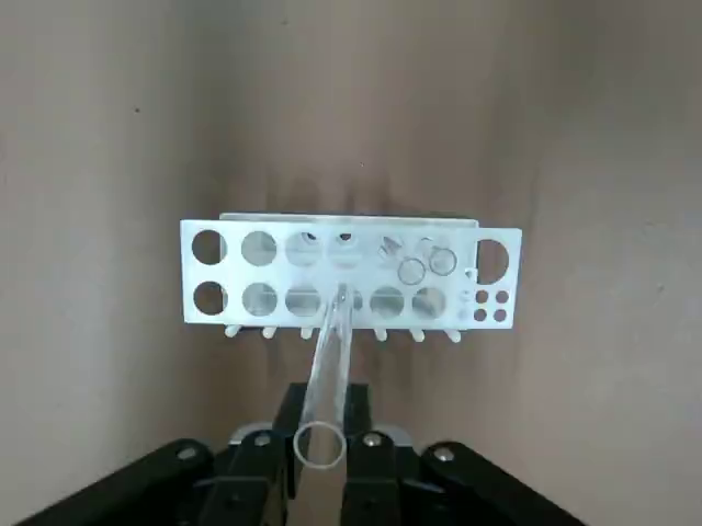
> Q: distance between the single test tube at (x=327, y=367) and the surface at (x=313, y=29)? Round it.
0.30 m.
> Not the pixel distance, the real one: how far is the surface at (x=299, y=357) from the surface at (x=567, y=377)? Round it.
0.25 m.
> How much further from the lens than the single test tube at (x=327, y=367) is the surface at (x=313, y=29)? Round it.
0.18 m.
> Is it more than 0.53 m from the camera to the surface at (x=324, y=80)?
No.
